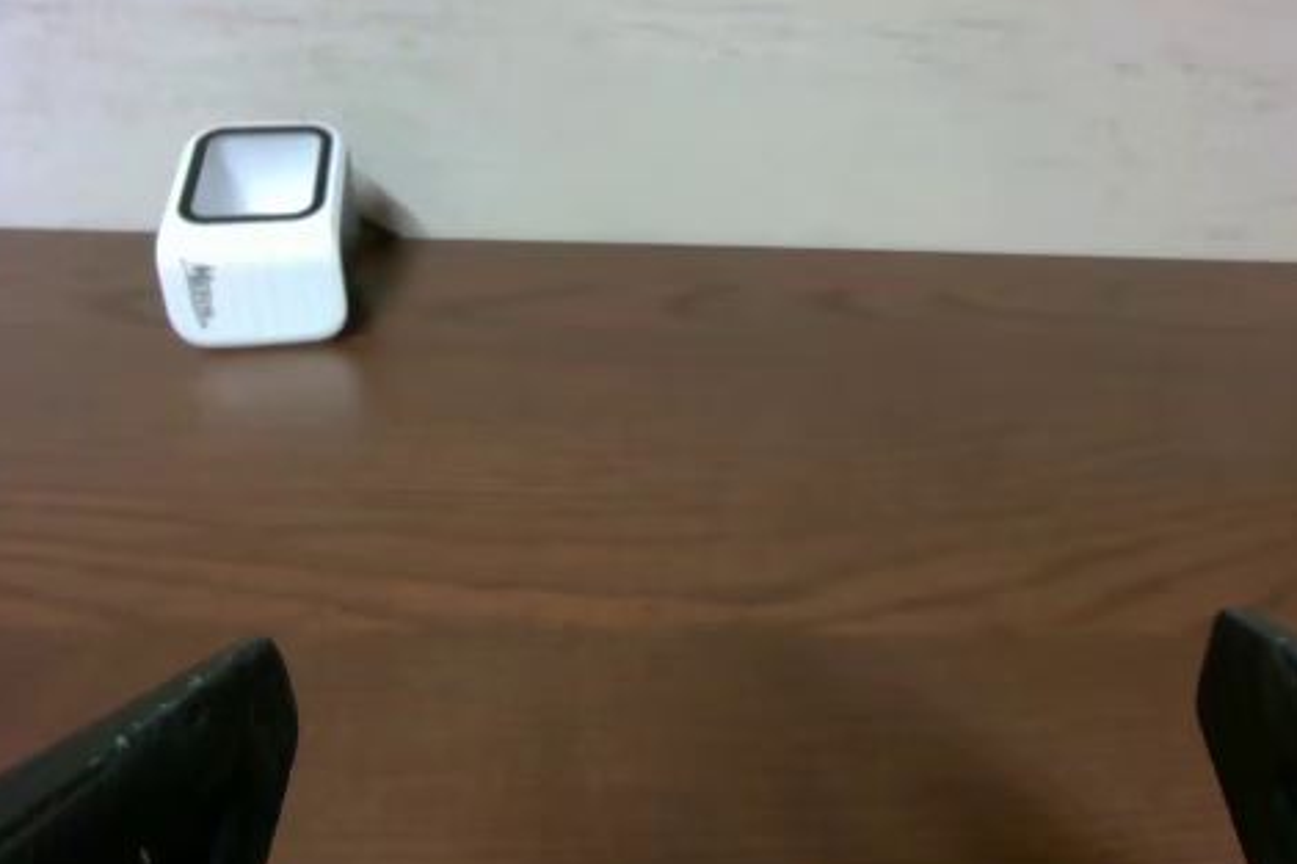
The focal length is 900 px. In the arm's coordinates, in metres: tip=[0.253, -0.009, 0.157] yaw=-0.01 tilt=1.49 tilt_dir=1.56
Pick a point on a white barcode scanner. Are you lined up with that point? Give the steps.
White barcode scanner: at (258, 230)
Going straight down, the gripper lands: below the image
Offset right in the image ≈ -0.241 m
Offset up in the image ≈ 0.363 m
Image right, in the arm's axes = (cos(yaw), sin(yaw)) = (cos(-0.01), sin(-0.01)) = (1.000, -0.010)
Image up, in the arm's axes = (-sin(yaw), cos(yaw)) = (0.010, 1.000)
Move = offset right × image right + offset up × image up = -0.241 × (1.000, -0.010) + 0.363 × (0.010, 1.000) = (-0.237, 0.365) m
New position = tip + move = (0.253, -0.009) + (-0.237, 0.365) = (0.016, 0.356) m
Distance to move = √((-0.237)² + 0.365²) = 0.435 m
Lined up (within 0.02 m)? 0.435 ≥ 0.02, so no
